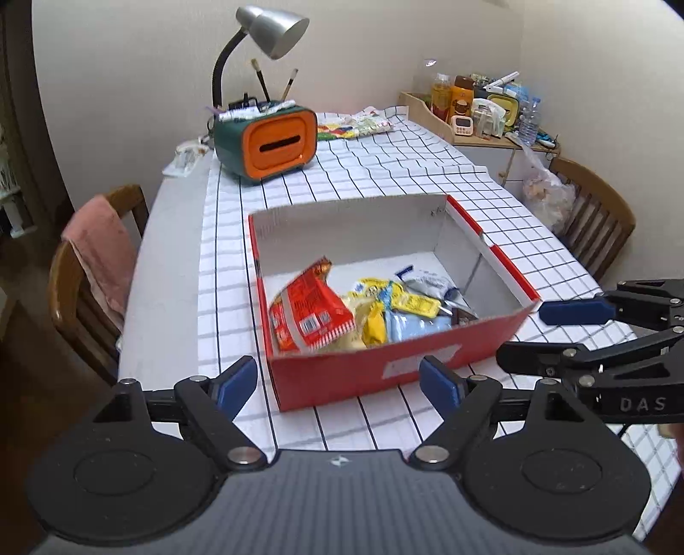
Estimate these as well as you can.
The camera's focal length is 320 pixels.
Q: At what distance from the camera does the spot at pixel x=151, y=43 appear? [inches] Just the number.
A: 24.6
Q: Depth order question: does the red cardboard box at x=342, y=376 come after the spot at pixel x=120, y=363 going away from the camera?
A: no
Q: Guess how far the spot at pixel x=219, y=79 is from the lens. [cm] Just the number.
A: 68.9
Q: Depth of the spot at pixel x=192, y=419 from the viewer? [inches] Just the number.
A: 2.9
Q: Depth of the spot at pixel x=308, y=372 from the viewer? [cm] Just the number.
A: 25.4
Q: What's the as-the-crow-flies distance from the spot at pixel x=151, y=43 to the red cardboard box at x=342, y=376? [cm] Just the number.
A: 103.6
